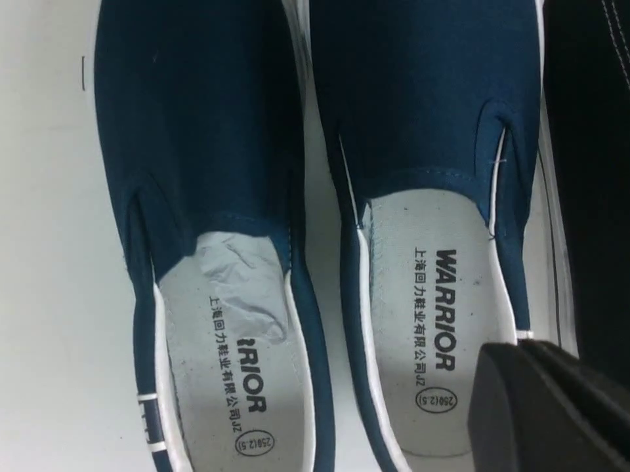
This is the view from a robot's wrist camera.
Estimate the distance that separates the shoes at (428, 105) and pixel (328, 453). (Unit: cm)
Approx. 12.5cm.

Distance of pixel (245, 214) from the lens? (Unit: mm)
Approx. 192mm.

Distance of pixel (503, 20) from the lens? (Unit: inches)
Approx. 8.6in.

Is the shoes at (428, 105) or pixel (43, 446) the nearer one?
The shoes at (428, 105).

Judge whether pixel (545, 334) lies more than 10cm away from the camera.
Yes.

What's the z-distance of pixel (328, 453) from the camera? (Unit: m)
Approx. 0.210m.

